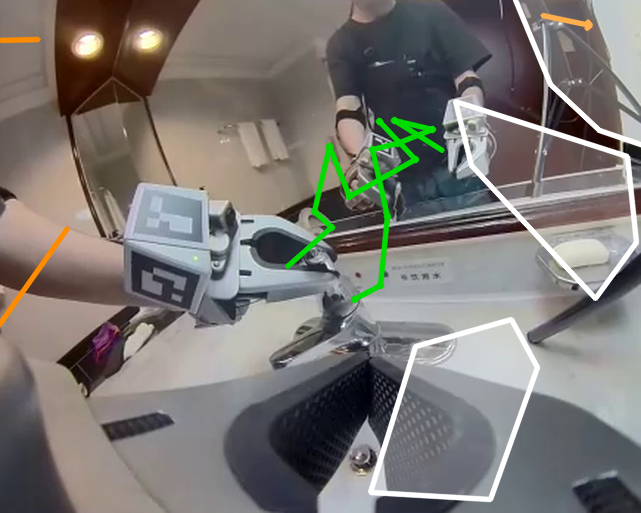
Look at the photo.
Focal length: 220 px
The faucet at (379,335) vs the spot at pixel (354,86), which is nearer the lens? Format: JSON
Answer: {"estimate": "faucet at (379,335)"}
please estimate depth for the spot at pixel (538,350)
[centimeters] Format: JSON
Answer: {"estimate_cm": 15.6}
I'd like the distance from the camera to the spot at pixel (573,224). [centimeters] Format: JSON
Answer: {"estimate_cm": 14.3}
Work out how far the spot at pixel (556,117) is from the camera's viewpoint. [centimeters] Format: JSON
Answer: {"estimate_cm": 20.6}
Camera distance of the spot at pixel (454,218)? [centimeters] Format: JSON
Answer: {"estimate_cm": 23.7}
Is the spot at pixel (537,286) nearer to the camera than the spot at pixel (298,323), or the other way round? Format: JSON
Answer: {"estimate": "spot at pixel (537,286)"}
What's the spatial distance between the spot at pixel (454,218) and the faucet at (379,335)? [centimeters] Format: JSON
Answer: {"estimate_cm": 18.9}
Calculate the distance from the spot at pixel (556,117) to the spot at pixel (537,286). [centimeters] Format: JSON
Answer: {"estimate_cm": 31.5}
